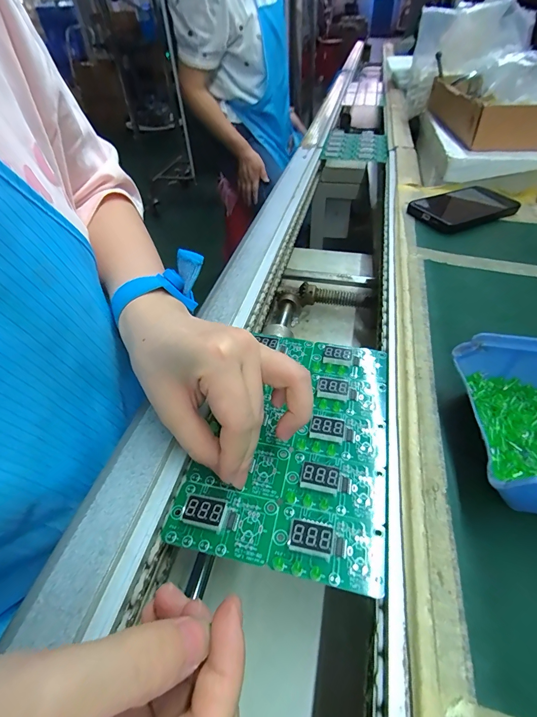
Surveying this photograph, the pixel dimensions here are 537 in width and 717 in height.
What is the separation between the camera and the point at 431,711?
144mm

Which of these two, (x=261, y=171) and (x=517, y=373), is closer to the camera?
(x=517, y=373)

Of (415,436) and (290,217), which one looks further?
(290,217)

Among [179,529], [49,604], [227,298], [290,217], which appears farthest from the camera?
[290,217]

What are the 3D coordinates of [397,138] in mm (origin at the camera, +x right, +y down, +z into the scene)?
(278, -472, 764)

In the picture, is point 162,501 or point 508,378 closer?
point 162,501

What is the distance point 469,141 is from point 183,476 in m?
0.663

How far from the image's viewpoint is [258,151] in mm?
1204

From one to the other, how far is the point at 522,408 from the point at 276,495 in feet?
0.569

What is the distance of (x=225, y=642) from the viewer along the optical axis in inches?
5.17

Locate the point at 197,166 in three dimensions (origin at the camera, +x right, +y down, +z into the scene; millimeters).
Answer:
(-407, -1100, 2038)

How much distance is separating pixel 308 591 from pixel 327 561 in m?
0.104

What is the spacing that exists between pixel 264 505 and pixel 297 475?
28 mm

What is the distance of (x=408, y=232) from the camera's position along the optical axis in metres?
0.431

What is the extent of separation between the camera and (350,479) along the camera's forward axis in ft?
0.750

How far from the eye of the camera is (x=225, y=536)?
20.6cm

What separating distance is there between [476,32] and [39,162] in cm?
98.5

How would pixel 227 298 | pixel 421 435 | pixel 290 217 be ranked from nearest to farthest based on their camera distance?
pixel 421 435 → pixel 227 298 → pixel 290 217

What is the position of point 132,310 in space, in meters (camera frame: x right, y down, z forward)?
(-0.092, -0.032, 0.240)

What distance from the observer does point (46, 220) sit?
0.654ft

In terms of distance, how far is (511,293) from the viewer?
0.364 metres

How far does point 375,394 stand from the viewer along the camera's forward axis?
0.912 feet

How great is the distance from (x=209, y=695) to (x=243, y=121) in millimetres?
1379
